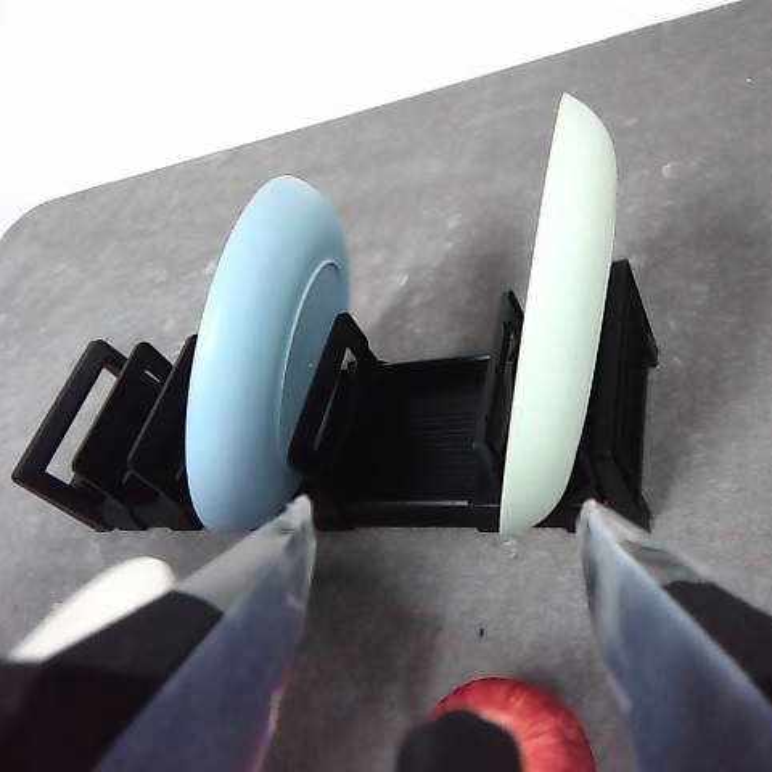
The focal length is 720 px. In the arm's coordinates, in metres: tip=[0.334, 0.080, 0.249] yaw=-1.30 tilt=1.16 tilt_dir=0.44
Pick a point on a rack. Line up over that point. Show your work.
Rack: pixel (406, 425)
Where the gripper would land: below the picture
Error right in the picture: about -0.114 m
Error up in the picture: about 0.234 m
Picture right, in the arm's axes = (cos(yaw), sin(yaw)) = (cos(-1.30), sin(-1.30)) = (0.267, -0.964)
Picture up, in the arm's axes = (-sin(yaw), cos(yaw)) = (0.964, 0.267)
Move = error right * picture right + error up * picture up = -0.114 * (0.267, -0.964) + 0.234 * (0.964, 0.267) = (0.195, 0.172) m
Target = tip + move = (0.334, 0.080) + (0.195, 0.172) = (0.529, 0.252) m
Length of the move = sqrt(0.195^2 + 0.172^2) = 0.260 m
Lined up before moving (within 0.02 m)? 0.260 >= 0.02, so no
